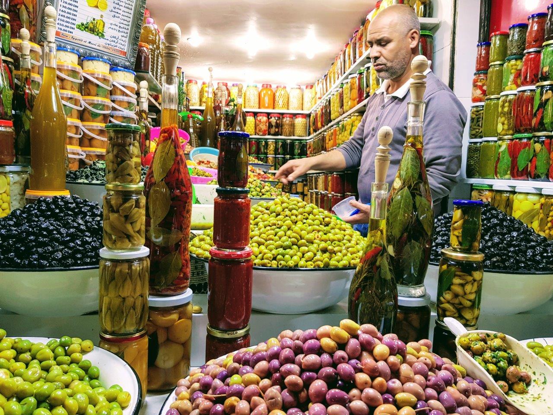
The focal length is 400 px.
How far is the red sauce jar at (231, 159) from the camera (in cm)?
74.5
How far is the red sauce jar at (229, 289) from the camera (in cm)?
75.6
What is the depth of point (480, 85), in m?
2.582
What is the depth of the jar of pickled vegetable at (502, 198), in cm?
219.3
